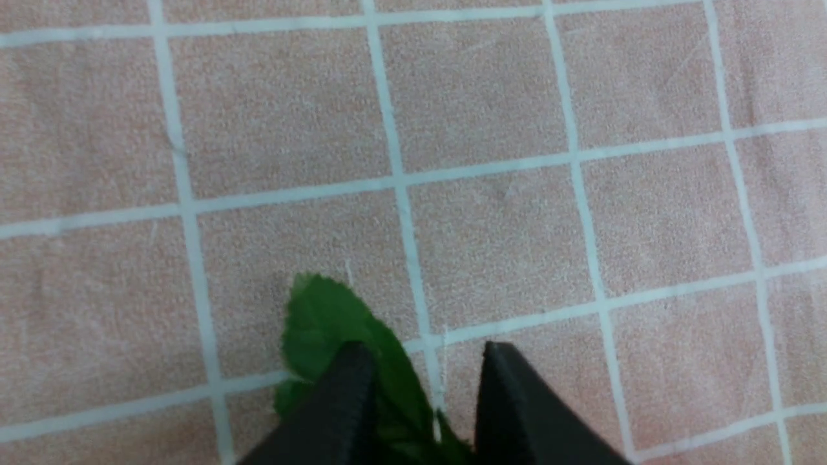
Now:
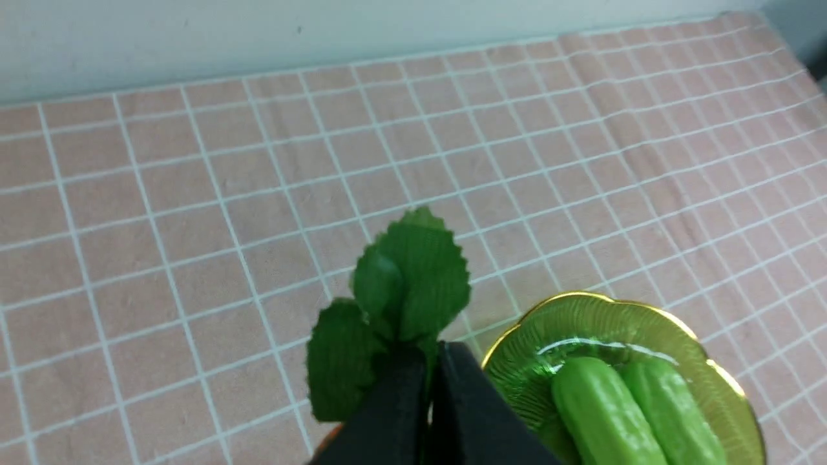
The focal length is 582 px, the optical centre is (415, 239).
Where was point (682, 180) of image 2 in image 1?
out of view
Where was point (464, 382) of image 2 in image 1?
on the gripper
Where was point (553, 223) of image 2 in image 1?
out of view
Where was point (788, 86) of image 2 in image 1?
out of view
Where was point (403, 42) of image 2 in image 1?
out of view
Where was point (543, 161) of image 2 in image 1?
out of view
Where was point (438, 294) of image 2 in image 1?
moved
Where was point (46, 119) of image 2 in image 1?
out of view
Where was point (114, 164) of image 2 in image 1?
out of view
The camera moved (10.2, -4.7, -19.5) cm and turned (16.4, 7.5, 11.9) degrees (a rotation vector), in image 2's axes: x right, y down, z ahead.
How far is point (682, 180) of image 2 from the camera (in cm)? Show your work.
Match in image 1: out of view, so can't triangulate
Depth by eye ≈ 58.6 cm
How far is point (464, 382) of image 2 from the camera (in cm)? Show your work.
Match in image 1: it moves with the camera, so can't triangulate
Depth by eye ≈ 9.6 cm
